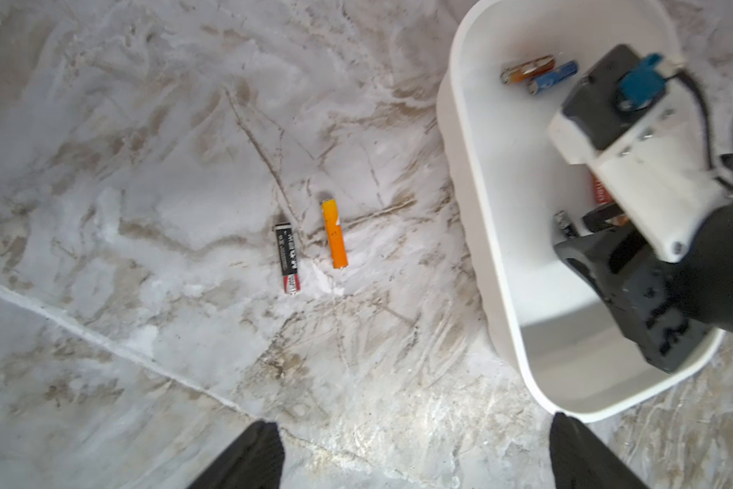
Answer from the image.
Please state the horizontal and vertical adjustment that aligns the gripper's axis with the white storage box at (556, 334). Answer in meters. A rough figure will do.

right: 0.11 m, then down: 0.11 m

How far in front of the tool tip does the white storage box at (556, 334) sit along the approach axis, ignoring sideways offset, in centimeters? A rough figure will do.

16 cm

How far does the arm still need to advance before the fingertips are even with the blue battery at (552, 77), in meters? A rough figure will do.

0.24 m

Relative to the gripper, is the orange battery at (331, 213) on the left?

yes

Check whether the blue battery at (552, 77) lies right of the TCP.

yes

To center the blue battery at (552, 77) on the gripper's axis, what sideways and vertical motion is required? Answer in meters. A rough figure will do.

right: 0.10 m, then up: 0.06 m

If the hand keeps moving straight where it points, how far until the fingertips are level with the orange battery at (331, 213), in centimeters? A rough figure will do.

15 cm

